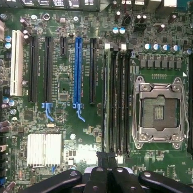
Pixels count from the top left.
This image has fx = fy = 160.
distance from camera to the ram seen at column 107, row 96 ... 0.211 m.
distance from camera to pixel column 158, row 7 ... 0.213 m.
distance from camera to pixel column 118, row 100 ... 0.223 m.
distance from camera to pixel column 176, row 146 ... 0.225 m.
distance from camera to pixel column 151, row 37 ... 0.229 m.
